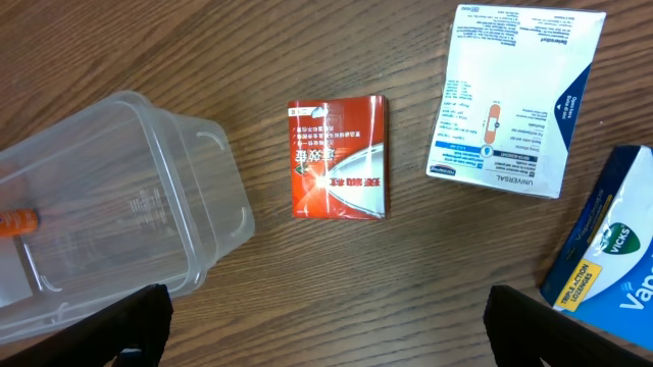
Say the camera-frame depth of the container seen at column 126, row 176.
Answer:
13.1 inches
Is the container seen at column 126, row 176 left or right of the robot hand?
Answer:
left
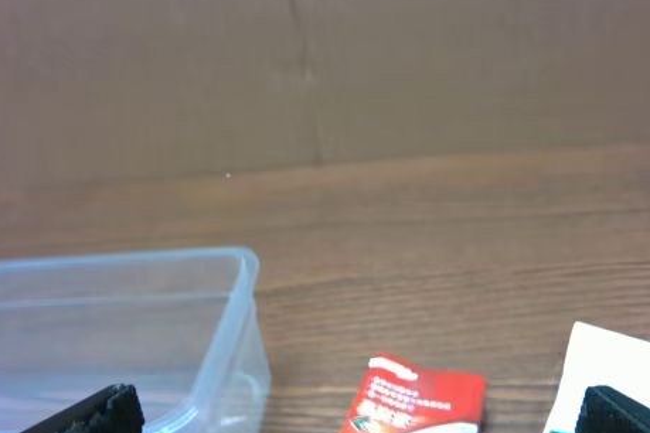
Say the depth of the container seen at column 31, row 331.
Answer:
13.2 inches
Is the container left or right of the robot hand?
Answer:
left
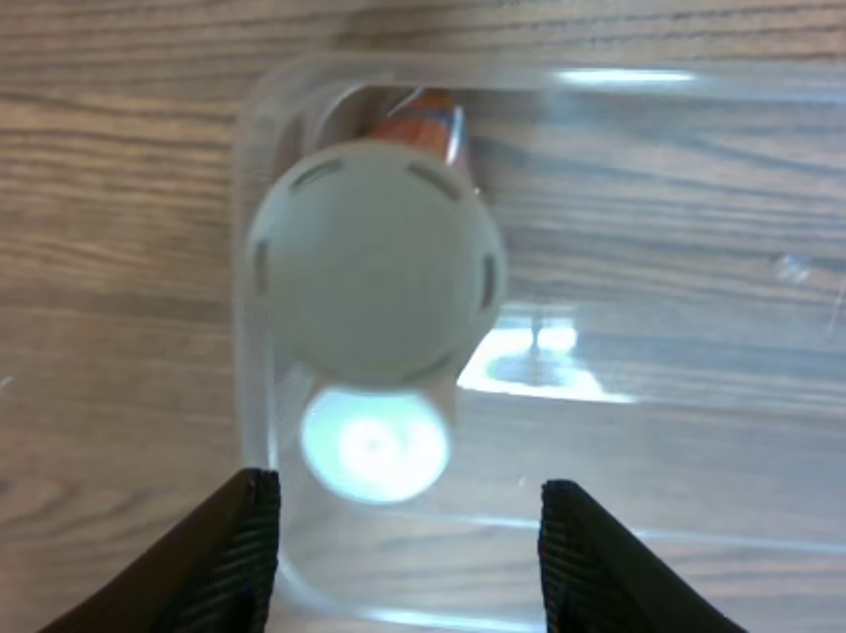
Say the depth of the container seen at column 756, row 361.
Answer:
9.2 inches
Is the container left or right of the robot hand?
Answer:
right
